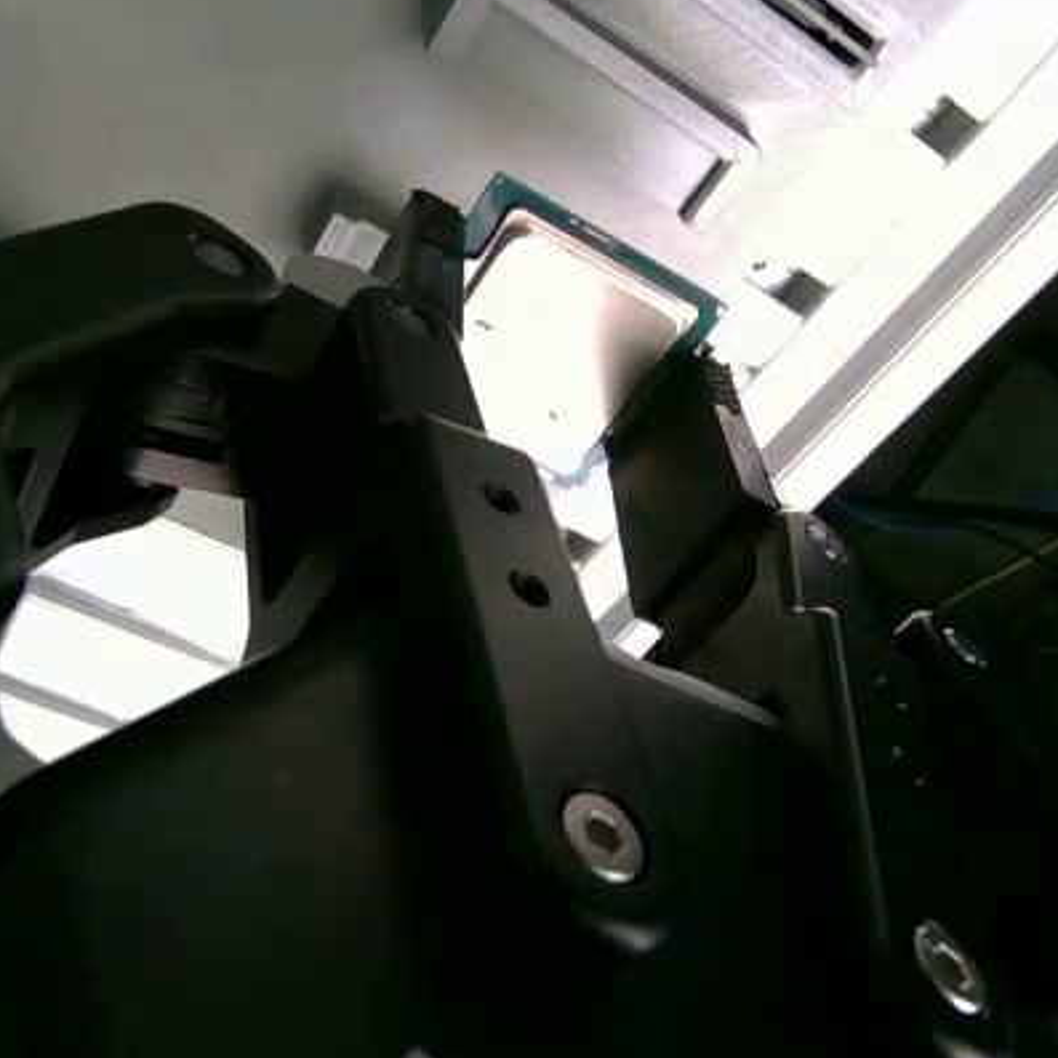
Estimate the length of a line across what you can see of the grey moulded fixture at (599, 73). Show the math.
True span ≈ 1.7 cm
Opposite edges: (562, 130), (622, 39)
Apparent span = √((622 - 562)² + (130 - 39)²) = 109 px
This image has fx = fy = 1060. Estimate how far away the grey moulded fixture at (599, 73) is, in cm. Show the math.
Depth = focal length × true span / apparent span = 1060 × 1.7 / 109 = 16.5 cm
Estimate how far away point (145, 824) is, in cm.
6.2
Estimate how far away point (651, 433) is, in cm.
15.7
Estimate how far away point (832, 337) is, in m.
0.223
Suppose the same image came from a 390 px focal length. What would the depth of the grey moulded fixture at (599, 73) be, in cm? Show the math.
Depth = focal length × true span / apparent span = 390 × 1.7 / 109 = 6.1 cm
